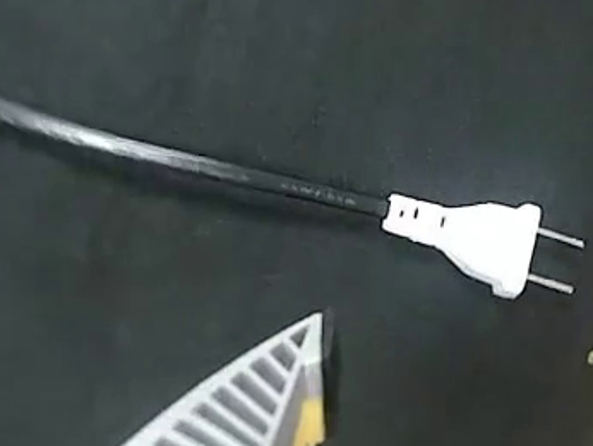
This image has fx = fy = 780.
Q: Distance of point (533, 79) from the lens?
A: approximately 0.208m
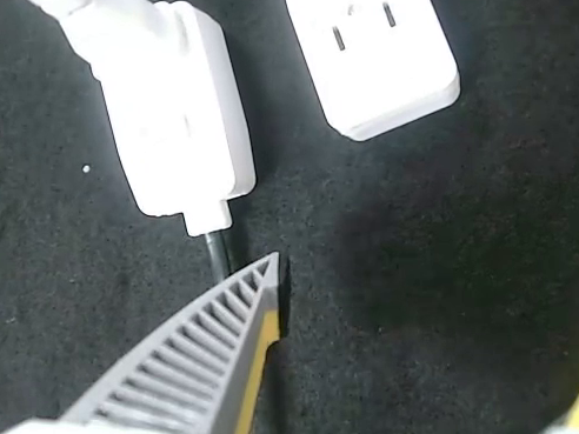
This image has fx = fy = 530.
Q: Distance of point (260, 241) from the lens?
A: approximately 0.147m
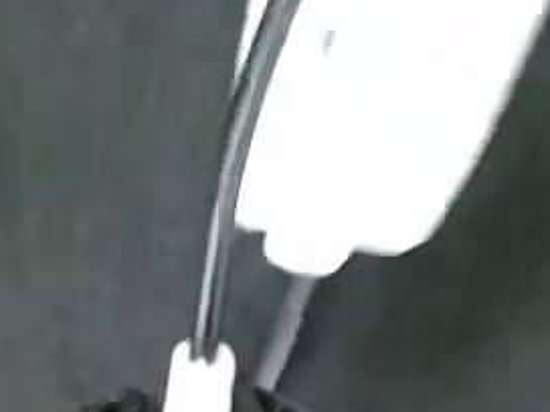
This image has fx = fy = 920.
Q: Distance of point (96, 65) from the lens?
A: approximately 0.130m
